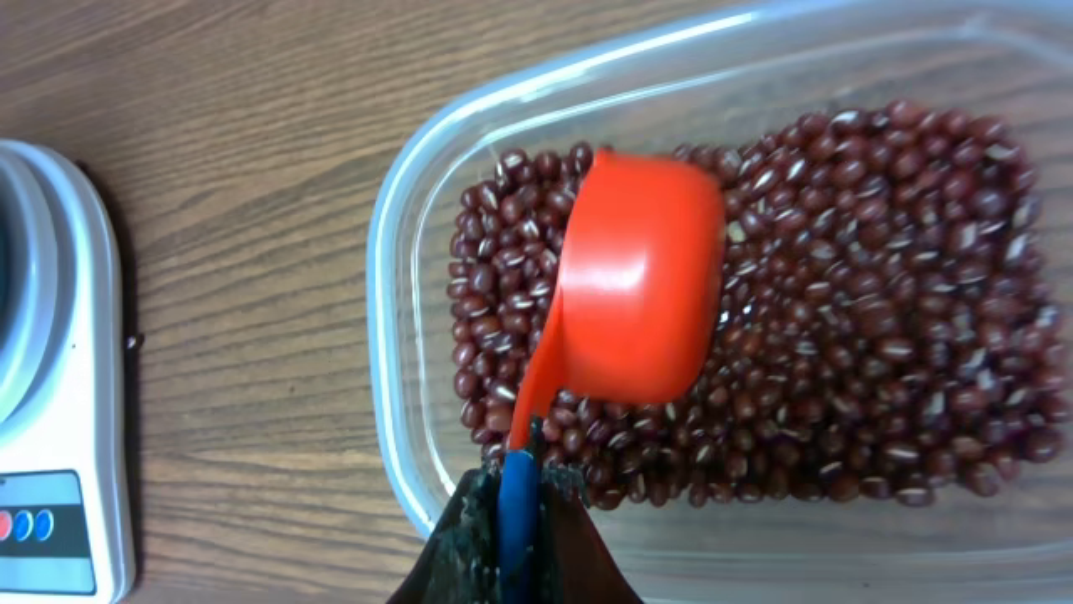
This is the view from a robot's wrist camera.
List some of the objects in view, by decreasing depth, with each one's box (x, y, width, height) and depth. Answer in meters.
white kitchen scale: [0, 141, 134, 463], 0.237 m
clear plastic container: [367, 0, 706, 602], 0.171 m

